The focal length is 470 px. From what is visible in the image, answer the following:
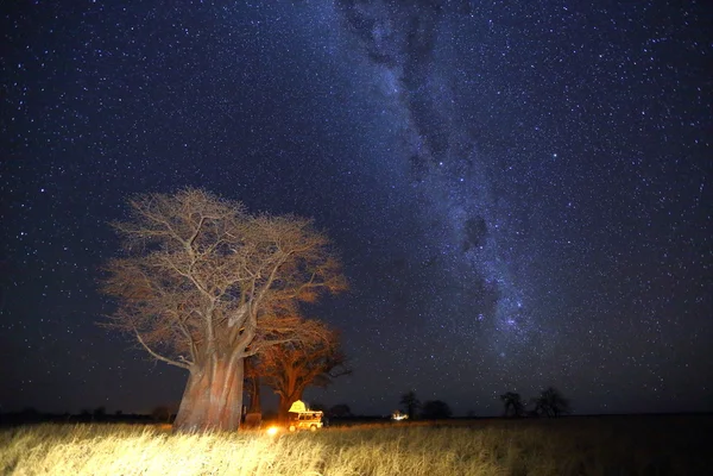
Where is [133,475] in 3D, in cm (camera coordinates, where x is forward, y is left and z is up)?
(657, 312, -332)

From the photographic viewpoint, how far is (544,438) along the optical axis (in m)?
14.4

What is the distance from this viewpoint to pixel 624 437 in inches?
551

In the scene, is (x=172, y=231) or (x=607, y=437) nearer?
(x=607, y=437)

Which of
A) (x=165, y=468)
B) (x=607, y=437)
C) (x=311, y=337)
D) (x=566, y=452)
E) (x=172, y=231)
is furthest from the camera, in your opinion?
(x=311, y=337)

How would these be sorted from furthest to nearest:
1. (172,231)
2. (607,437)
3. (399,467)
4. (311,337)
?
(311,337), (172,231), (607,437), (399,467)

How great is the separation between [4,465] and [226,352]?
491 inches

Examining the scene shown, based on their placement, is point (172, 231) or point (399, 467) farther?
point (172, 231)

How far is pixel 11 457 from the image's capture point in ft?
26.6

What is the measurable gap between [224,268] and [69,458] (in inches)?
489

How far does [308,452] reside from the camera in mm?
8570

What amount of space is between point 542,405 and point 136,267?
244 feet

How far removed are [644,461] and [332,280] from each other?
1425 cm

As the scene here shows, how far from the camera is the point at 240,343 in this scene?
19953 mm

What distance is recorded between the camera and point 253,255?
797 inches

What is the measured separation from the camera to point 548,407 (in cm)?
7688

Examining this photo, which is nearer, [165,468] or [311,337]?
[165,468]

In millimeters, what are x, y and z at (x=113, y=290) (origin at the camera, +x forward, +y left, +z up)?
(20891, 10829, -2357)

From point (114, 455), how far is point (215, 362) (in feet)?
41.8

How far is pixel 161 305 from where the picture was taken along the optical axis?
65.5 feet

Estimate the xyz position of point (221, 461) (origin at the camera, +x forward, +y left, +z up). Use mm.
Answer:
(7523, 2165, -3576)

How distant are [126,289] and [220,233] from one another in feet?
18.3

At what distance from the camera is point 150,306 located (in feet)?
65.9
